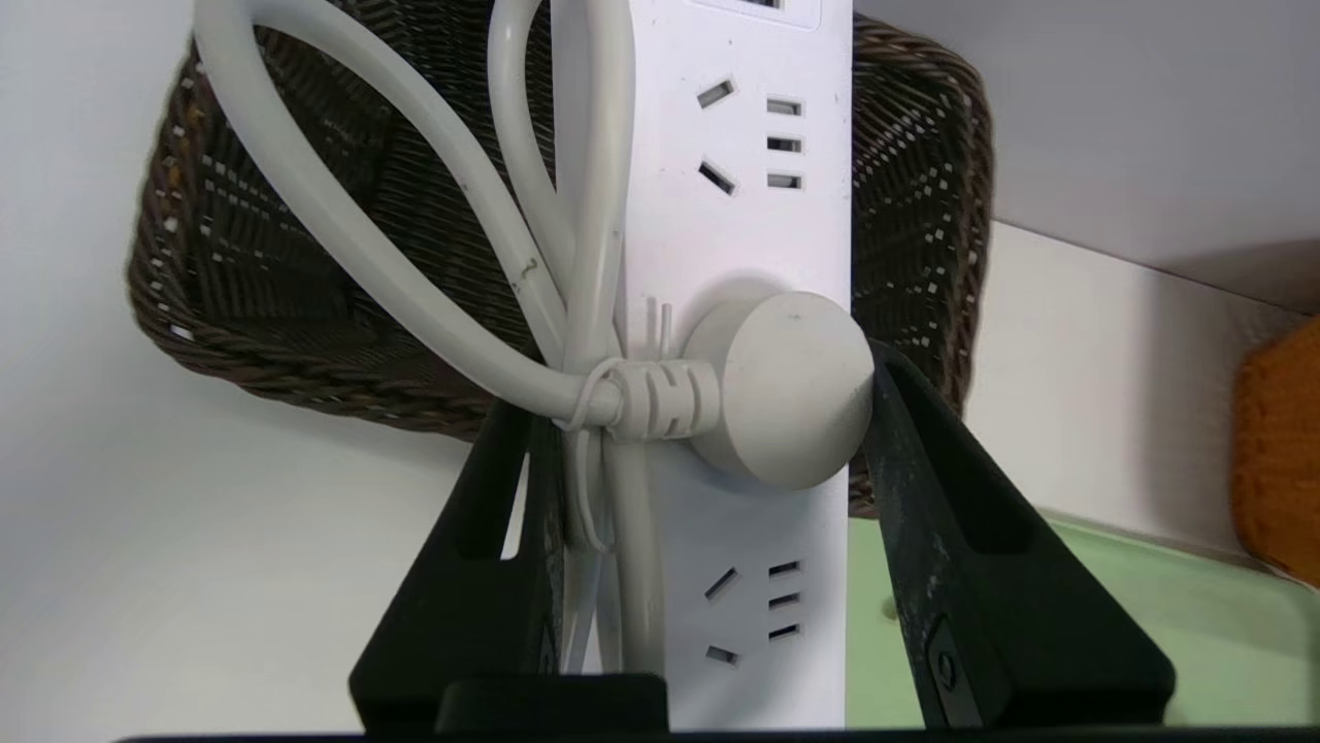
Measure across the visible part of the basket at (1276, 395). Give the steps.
Physical size ≈ 12.6 cm
Opposite edges: (1275, 343), (1275, 567)
Size in pixels = 567 - 343 = 224 px
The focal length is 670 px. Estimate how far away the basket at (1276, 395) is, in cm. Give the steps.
Distance = focal length × physical size / size in pixels = 670 × 12.6 / 224 = 37.7 cm
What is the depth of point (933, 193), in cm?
28.7
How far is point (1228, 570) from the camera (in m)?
0.363
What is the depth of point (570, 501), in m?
0.132
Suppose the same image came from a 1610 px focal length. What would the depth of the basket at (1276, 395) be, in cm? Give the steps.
Distance = focal length × physical size / size in pixels = 1610 × 12.6 / 224 = 90.6 cm
